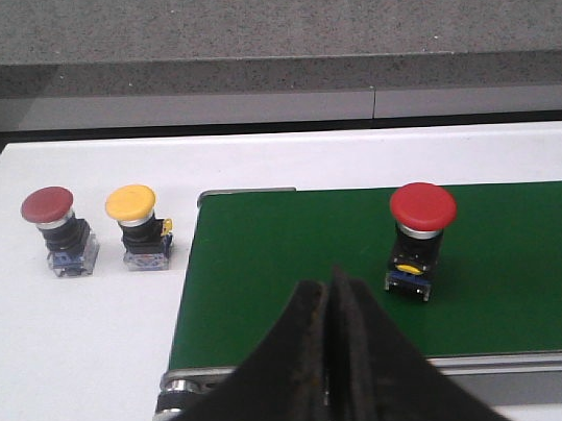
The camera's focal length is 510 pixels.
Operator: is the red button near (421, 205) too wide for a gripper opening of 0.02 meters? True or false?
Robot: True
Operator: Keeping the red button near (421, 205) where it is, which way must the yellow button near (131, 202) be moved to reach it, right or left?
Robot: Right
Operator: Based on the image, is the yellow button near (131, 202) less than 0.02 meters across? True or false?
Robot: False
